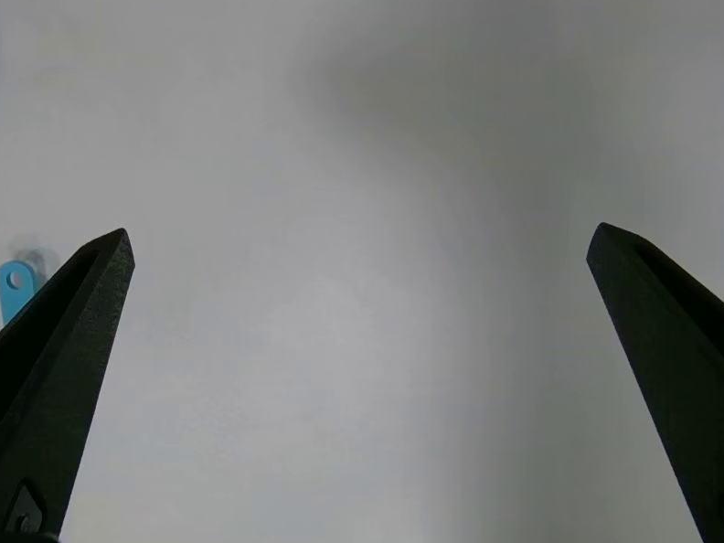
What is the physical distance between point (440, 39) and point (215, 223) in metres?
0.14

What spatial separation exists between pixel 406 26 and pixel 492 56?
0.132 feet

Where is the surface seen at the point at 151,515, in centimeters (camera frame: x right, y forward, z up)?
(-11.7, 32.1, -13.5)

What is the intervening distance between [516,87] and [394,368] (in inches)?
5.59

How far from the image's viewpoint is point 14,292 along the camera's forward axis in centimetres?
29.3

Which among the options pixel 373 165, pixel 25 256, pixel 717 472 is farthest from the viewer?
pixel 25 256

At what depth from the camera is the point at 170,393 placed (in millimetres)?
308

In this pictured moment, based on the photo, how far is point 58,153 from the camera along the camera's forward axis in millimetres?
289

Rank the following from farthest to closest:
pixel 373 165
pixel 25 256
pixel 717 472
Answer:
pixel 25 256 > pixel 373 165 > pixel 717 472

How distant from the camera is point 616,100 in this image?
10.51 inches

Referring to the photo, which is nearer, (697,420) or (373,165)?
(697,420)

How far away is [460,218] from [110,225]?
0.17m

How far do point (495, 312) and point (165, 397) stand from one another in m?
0.17

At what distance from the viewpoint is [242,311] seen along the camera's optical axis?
0.973 ft

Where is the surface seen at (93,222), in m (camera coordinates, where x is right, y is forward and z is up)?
(-0.137, 0.294, 0.025)

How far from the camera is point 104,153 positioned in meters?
0.29

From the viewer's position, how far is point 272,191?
28.5 centimetres

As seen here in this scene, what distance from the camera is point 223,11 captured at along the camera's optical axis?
271mm

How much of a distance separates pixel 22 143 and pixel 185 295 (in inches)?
4.46

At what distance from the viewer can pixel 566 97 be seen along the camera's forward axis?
26.8 centimetres

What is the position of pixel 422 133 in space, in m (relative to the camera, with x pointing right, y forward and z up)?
(0.027, 0.275, 0.063)

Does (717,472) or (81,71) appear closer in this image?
(717,472)

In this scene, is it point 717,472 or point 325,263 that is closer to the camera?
point 717,472
